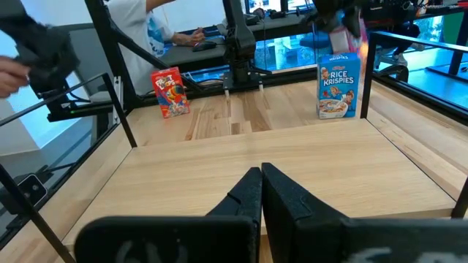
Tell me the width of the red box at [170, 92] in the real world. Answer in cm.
7.4 cm.

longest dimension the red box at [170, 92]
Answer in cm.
12.2 cm.

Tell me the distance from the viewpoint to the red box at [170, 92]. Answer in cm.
62.4 cm.

